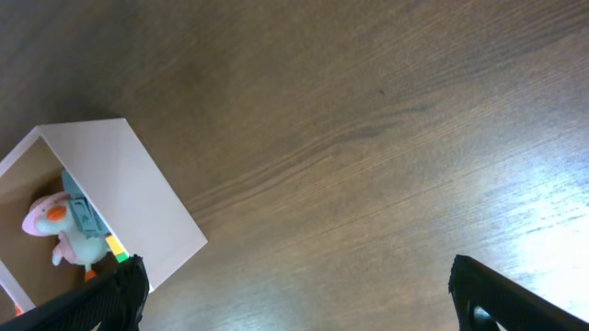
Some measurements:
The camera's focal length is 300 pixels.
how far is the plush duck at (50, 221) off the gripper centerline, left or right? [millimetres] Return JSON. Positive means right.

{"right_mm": -304}

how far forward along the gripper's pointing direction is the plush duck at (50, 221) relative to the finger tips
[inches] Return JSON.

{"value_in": 9.2}

